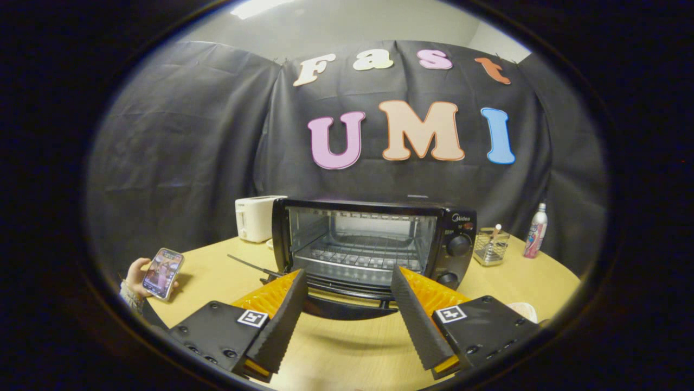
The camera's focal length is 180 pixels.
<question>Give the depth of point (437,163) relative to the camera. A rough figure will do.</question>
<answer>65 centimeters</answer>
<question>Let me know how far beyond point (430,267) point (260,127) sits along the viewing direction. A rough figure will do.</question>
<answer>64 centimeters</answer>
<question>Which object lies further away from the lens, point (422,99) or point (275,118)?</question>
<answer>point (275,118)</answer>
